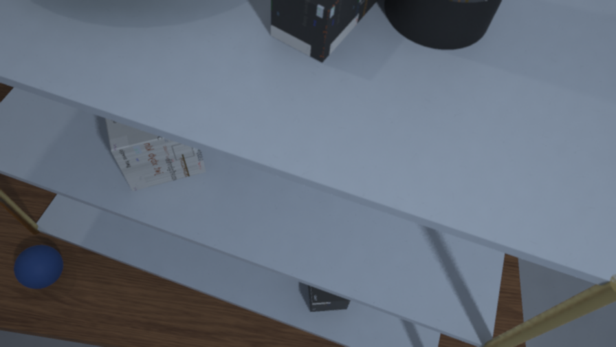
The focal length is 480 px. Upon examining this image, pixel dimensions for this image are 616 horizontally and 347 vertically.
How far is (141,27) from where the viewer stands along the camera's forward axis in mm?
320

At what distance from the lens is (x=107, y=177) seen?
0.457m

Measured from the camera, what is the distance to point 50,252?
0.560 m

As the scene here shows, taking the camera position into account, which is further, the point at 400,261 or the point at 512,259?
the point at 512,259

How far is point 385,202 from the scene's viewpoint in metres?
0.265

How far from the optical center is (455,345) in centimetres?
57.6

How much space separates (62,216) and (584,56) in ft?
1.961

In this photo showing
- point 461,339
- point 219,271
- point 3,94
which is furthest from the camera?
point 3,94

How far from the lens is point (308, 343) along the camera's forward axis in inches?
22.27

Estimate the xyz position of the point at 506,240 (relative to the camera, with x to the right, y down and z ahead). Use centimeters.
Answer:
(10.7, 3.6, 25.8)

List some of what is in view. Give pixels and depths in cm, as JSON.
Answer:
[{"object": "ball", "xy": [38, 266], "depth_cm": 54.4}]

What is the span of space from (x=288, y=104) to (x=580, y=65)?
203 millimetres

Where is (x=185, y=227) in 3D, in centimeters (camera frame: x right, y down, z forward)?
(-11.1, 4.9, 43.6)

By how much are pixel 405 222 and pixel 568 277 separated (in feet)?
3.695

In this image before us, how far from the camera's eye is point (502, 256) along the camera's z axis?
44.1cm

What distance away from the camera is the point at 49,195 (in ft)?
2.102

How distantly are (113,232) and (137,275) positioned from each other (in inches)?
2.58

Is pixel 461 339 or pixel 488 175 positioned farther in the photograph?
pixel 461 339
